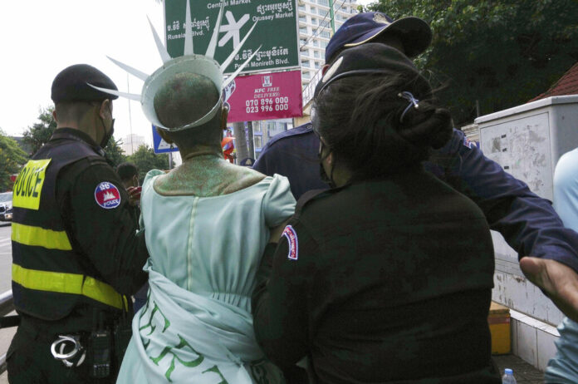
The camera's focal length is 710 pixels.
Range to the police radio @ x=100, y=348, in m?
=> roughly 2.32 m
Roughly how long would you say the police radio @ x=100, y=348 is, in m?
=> roughly 0.21 m
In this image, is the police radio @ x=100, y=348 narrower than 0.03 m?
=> no
